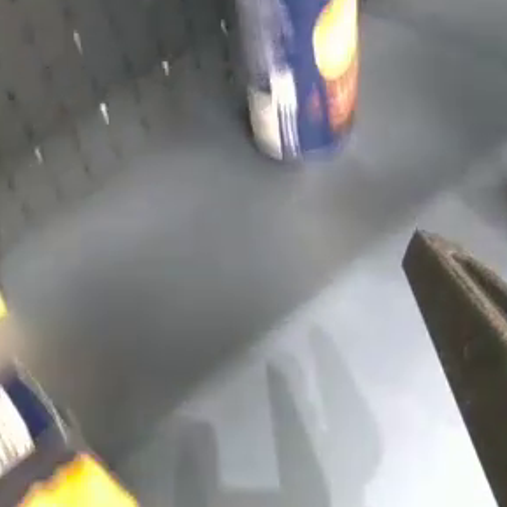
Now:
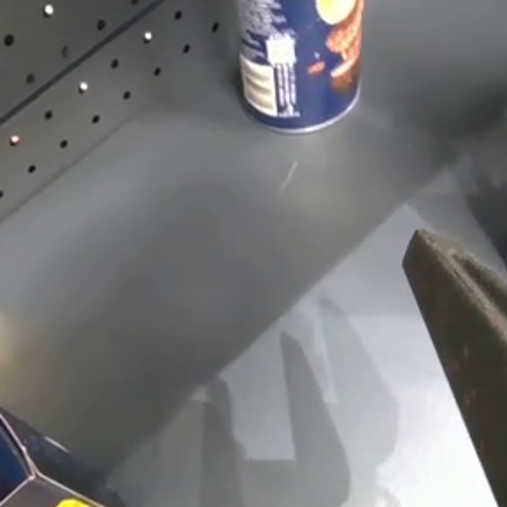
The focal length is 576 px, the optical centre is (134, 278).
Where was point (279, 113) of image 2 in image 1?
[282, 142]
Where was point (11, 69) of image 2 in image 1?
[47, 98]
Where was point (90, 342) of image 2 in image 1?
[105, 344]
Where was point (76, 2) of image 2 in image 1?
[106, 43]
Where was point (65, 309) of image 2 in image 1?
[84, 314]
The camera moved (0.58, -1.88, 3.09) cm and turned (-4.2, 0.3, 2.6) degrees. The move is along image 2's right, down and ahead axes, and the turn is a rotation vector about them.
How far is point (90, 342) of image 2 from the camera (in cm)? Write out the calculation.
Match in image 1: (105, 344)
Lens distortion: small
Corrected for the turn = (105, 344) rotated by (4.2, -0.3, -2.6) degrees = (104, 303)
Disparity in y = 303 − 342 = -39 px
Pixels from centre = 303 − 278 = 25 px
Depth = (focal length × move down − pixels from centre × move ahead) ÷ disparity = (576 × (-1.88) − 25 × 3.09) ÷ (-39) = (-1082.88 − 77.25) ÷ (-39) = -1160.13 ÷ (-39) = 29.7 cm
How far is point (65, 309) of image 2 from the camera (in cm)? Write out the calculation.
Match in image 1: (84, 314)
Lens distortion: small
Corrected for the turn = (84, 314) rotated by (4.2, -0.3, -2.6) degrees = (82, 274)
Disparity in y = 274 − 309 = -35 px
Pixels from centre = 274 − 278 = -4 px
Depth = (focal length × move down − pixels from centre × move ahead) ÷ disparity = (576 × (-1.88) − (-4) × 3.09) ÷ (-35) = (-1082.88 − (-12.36)) ÷ (-35) = -1070.52 ÷ (-35) = 30.6 cm
